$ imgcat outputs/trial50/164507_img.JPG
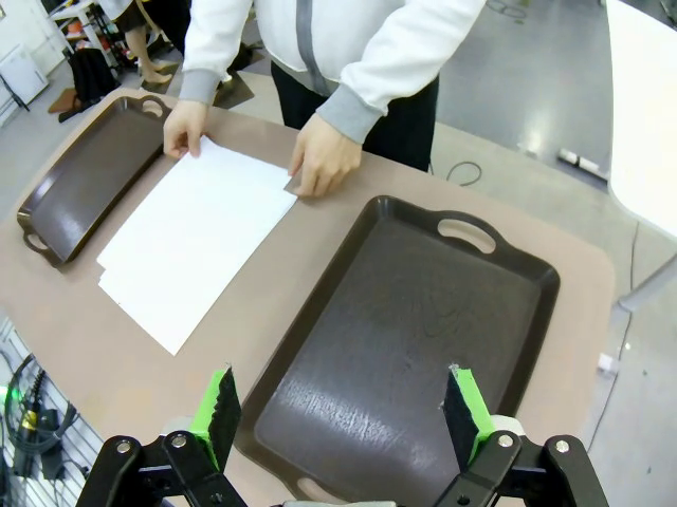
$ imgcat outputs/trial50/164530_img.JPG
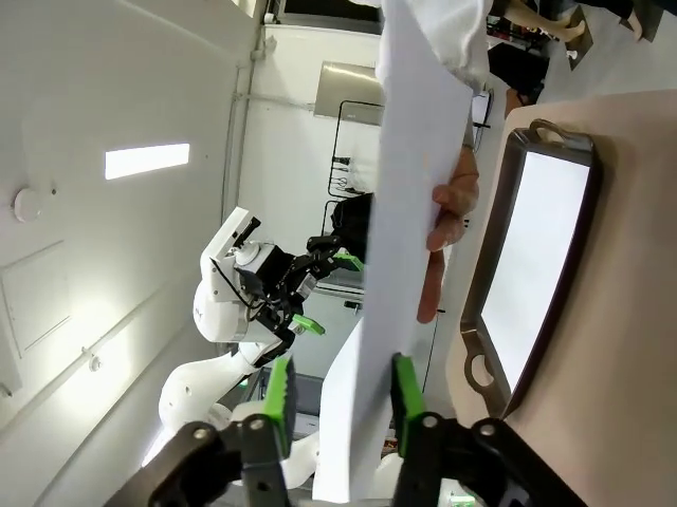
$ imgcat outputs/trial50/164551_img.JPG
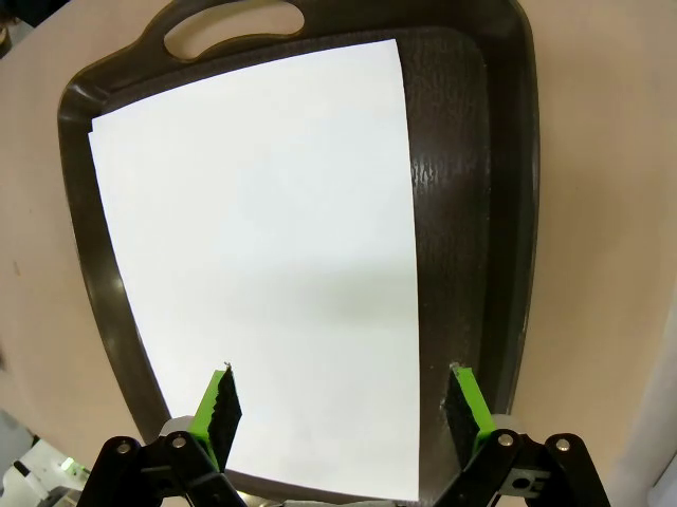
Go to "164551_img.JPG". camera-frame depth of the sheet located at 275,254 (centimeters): 21.0
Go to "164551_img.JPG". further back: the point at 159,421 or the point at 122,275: point at 159,421
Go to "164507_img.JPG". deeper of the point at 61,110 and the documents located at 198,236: point at 61,110
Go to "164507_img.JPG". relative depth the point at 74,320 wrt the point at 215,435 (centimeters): 41.4
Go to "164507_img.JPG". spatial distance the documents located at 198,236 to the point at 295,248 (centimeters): 16.2
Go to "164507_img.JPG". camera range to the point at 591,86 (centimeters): 197.5
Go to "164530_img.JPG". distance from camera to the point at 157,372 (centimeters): 308.0
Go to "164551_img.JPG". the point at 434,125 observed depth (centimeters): 16.4
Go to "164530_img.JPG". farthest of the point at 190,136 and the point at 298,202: point at 298,202
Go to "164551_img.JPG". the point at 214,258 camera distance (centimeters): 22.4
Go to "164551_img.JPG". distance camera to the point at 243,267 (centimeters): 22.0
